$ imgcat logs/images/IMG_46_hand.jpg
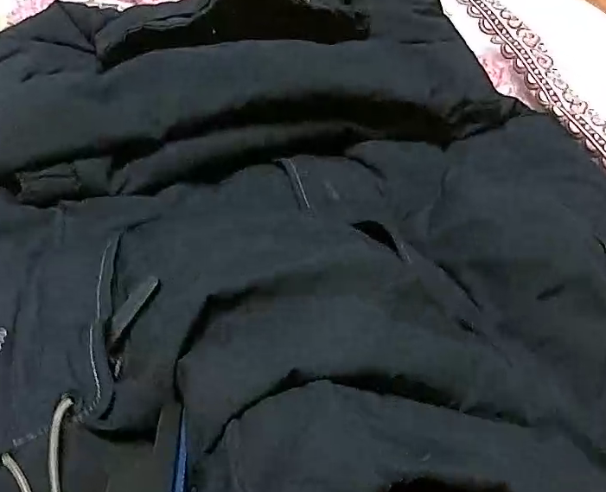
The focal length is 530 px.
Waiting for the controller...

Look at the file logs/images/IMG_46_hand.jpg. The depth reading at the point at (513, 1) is 56.2 centimeters.
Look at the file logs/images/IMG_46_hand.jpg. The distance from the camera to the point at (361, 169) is 35.5 centimeters.
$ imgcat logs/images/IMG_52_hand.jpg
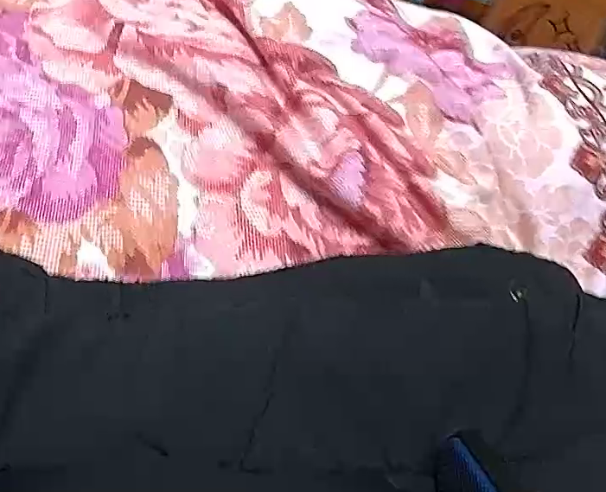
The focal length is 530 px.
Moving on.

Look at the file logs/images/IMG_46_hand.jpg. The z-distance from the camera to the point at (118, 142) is 33.2 centimeters.
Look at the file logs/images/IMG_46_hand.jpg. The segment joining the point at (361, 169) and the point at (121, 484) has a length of 29.7 centimeters.
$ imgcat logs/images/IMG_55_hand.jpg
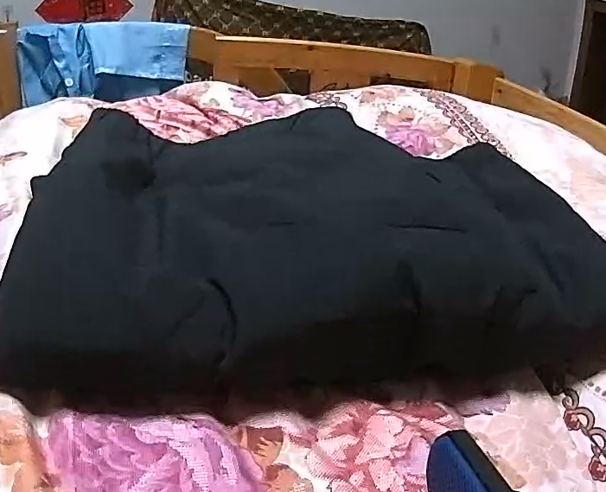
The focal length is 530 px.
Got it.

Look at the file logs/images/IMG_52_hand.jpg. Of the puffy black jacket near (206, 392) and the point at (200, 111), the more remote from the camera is the point at (200, 111).
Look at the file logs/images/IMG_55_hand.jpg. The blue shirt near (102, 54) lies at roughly 116.8 centimeters from the camera.
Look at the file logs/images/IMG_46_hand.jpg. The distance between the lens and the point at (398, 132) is 41.1 centimeters.
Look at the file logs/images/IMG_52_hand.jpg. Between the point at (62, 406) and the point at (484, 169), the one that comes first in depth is the point at (62, 406).
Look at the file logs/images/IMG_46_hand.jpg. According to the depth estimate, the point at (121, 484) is 8.3 centimeters from the camera.
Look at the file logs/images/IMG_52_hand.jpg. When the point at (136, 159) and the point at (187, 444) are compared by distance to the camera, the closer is the point at (187, 444).
